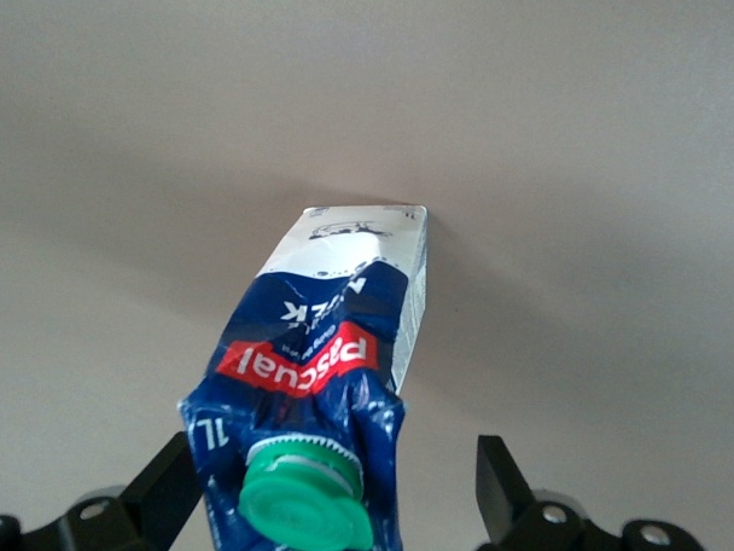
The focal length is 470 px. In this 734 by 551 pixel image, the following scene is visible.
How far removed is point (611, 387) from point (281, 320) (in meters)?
0.257

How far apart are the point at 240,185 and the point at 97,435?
0.262 meters

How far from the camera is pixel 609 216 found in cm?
26.8

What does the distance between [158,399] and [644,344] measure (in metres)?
0.354

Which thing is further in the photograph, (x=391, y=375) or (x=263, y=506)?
(x=391, y=375)

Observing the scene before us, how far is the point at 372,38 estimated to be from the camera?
24.4cm

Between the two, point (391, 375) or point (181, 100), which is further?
point (181, 100)

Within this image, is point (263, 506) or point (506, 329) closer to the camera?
point (263, 506)

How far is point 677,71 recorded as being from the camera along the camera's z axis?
0.234m

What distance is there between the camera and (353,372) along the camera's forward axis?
122mm

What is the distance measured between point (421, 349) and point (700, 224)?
0.183 m

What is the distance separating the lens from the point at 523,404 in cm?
32.9

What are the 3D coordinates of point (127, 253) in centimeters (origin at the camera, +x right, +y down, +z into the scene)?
(-16.1, -1.5, 31.5)

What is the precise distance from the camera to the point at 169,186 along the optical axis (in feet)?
0.957

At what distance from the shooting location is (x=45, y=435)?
39.7 cm

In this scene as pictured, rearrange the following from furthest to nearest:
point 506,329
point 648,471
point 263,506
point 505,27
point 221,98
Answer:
point 648,471 > point 506,329 > point 221,98 > point 505,27 > point 263,506

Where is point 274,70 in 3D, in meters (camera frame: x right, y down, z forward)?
(-0.051, -0.112, 0.257)

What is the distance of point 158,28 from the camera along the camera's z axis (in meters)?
0.255

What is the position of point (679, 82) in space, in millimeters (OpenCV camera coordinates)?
(161, -99, 236)

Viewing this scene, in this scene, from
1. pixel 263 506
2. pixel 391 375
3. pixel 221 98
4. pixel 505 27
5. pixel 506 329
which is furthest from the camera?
pixel 506 329

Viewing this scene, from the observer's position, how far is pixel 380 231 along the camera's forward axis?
209 mm

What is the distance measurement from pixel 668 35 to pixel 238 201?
0.817ft

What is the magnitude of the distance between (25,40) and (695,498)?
54.1cm
